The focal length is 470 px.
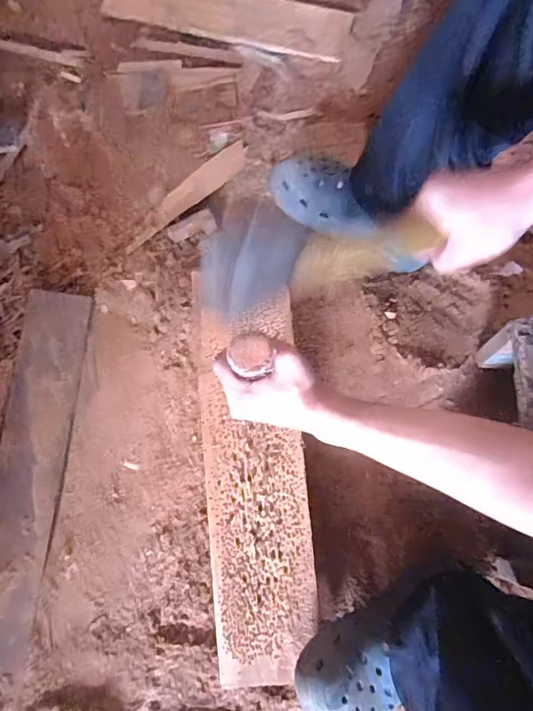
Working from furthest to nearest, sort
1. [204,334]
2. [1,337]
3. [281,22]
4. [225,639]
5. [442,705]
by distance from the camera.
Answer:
[281,22], [1,337], [204,334], [225,639], [442,705]

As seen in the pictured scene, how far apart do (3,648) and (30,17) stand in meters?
0.963

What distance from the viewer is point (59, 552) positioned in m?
0.582

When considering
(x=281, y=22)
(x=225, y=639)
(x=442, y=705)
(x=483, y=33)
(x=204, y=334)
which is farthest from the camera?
(x=281, y=22)

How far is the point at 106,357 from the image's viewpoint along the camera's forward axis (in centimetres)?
66.0

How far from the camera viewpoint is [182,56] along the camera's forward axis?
2.666 feet

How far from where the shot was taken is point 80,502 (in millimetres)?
606

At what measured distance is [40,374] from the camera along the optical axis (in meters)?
0.642

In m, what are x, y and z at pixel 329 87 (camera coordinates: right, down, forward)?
(0.102, -0.429, 0.791)

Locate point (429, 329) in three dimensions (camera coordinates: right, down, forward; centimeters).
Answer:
(23.7, -3.6, 67.7)

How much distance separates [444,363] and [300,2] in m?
0.654

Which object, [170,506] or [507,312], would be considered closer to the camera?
[170,506]

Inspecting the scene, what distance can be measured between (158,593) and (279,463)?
23.4 cm

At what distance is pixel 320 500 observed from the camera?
0.612 m

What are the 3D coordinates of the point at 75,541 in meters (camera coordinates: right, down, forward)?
(-0.246, 0.241, 0.591)

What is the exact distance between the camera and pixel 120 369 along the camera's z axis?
658mm

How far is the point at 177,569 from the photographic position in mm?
589

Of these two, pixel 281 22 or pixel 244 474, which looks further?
pixel 281 22

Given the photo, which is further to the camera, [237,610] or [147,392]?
[147,392]

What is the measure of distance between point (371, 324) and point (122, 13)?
0.677 m

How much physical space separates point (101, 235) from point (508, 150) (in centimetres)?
55.3

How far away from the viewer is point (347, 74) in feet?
2.608

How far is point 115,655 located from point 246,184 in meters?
0.680
